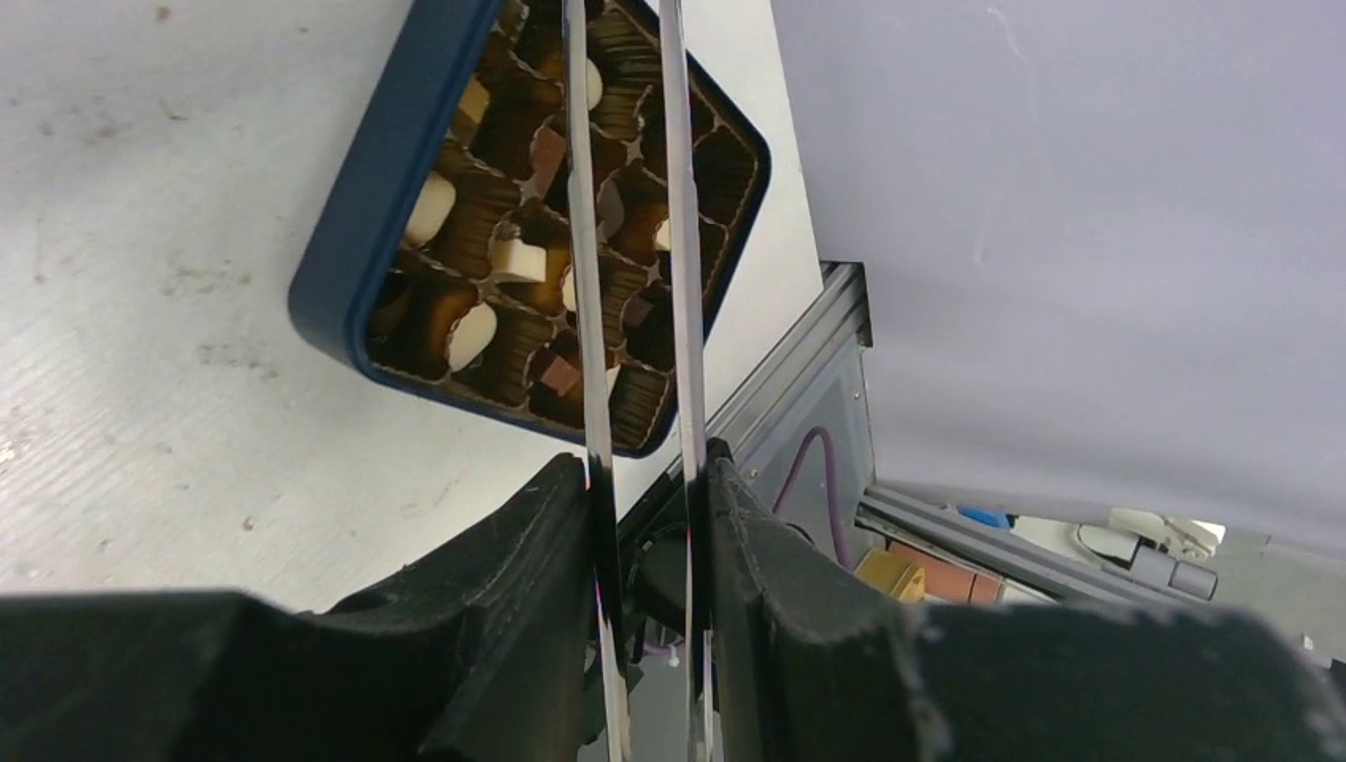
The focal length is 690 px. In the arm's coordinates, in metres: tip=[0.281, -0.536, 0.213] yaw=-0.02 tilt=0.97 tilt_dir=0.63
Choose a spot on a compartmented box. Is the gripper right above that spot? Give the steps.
Compartmented box: pixel (432, 289)
Spot straight below the gripper: (352, 344)
Error right in the picture ≈ 0.046 m
Error up in the picture ≈ 0.008 m
Picture right, in the arm's axes = (cos(yaw), sin(yaw)) = (cos(-0.02), sin(-0.02)) = (1.000, -0.020)
Picture up, in the arm's axes = (-sin(yaw), cos(yaw)) = (0.020, 1.000)
Move = error right × picture right + error up × picture up = 0.046 × (1.000, -0.020) + 0.008 × (0.020, 1.000) = (0.046, 0.007) m
New position = tip + move = (0.281, -0.536) + (0.046, 0.007) = (0.327, -0.529) m
Length of the move = √(0.046² + 0.007²) = 0.047 m
Lined up (within 0.02 m)? 0.047 ≥ 0.02, so no
